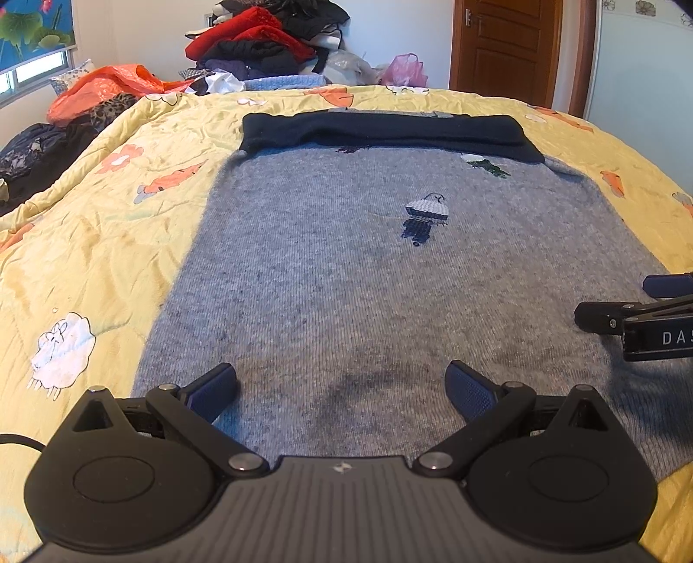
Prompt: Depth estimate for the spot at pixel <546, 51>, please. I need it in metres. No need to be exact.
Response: Roughly 1.59 metres.

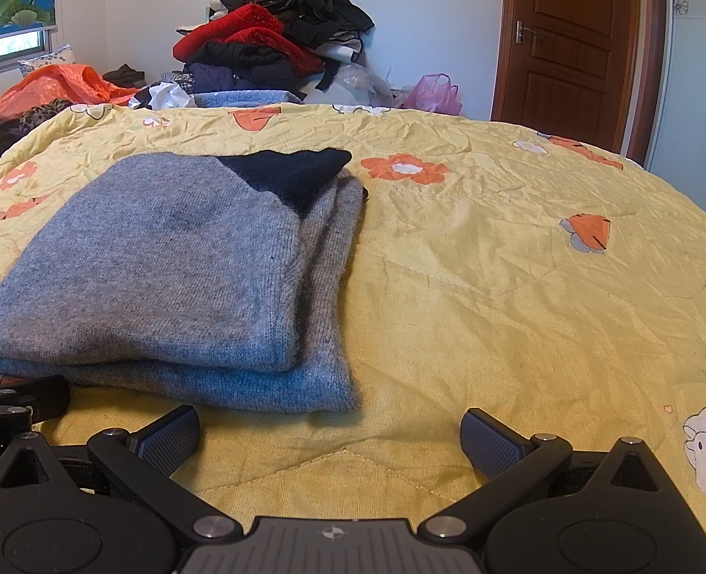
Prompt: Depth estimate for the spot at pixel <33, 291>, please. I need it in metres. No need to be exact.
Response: Roughly 0.16 metres.

